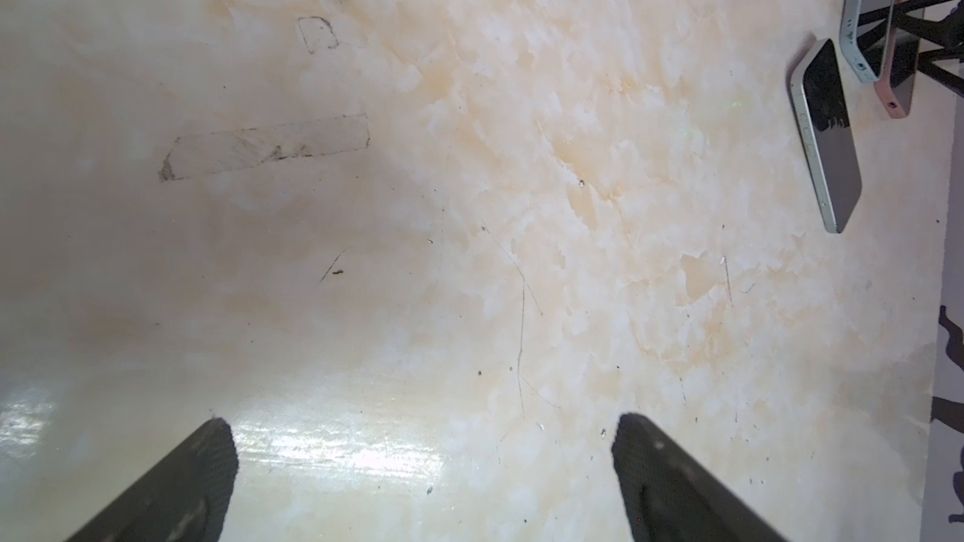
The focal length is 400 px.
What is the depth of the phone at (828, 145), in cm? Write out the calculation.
Actual size ≈ 15.3 cm
Edge pixels: (809, 51), (845, 228)
Apparent size = √((845 − 809)² + (228 − 51)²) = 181 px
Depth = focal length × actual size / apparent size = 400 × 15.3 / 181 = 33.8 cm
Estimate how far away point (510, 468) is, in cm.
18.5
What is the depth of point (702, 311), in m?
0.26
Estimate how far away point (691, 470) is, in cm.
7.4
